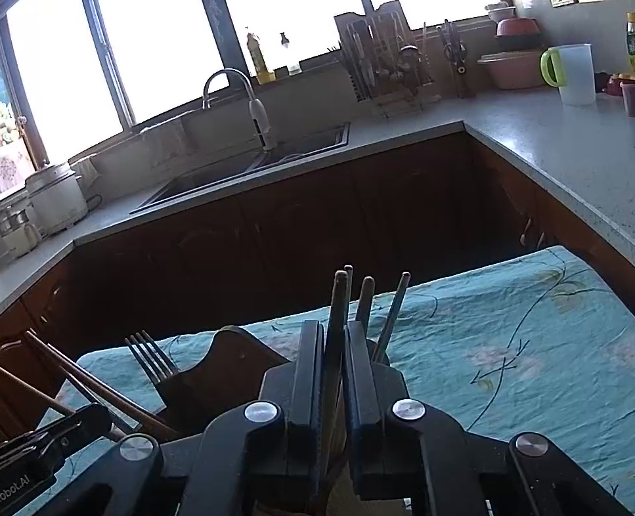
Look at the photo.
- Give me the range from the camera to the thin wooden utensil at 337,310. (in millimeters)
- Maybe 132 millimeters.
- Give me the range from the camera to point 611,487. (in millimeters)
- Maybe 198 millimeters.
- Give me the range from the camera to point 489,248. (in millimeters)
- Maybe 1110 millimeters.
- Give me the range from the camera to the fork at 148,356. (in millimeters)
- Maybe 270 millimeters.
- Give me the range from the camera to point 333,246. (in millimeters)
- Maybe 1258 millimeters.
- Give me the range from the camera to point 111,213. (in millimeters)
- Maybe 1512 millimeters.
